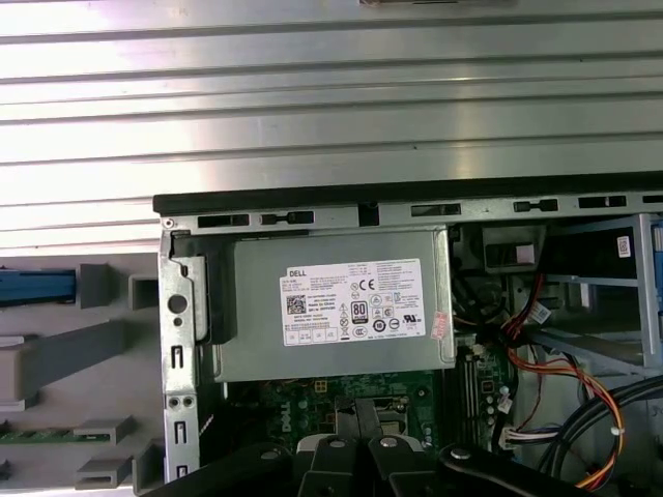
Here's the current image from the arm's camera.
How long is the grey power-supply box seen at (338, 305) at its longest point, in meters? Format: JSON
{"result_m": 0.116}
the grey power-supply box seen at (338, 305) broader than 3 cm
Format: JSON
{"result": true}
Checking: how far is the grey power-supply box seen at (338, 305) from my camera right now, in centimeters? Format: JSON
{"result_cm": 22.3}
